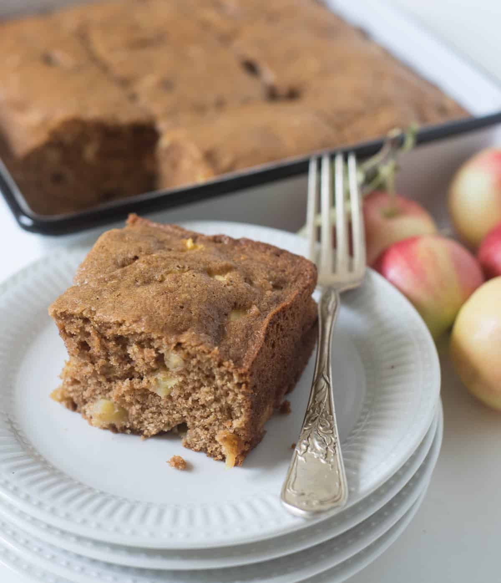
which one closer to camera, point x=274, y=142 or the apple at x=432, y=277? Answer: the apple at x=432, y=277
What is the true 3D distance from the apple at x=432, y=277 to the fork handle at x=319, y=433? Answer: 0.126 meters
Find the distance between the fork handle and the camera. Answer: 0.399 meters
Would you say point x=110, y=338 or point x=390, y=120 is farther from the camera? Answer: point x=390, y=120
